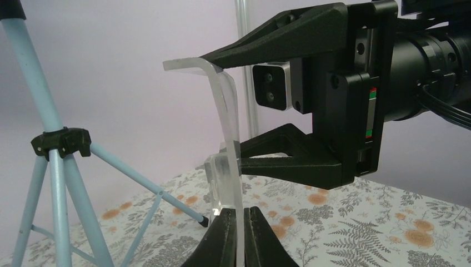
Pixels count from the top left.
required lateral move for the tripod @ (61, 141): left
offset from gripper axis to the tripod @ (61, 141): left 21.0 cm and down 5.6 cm
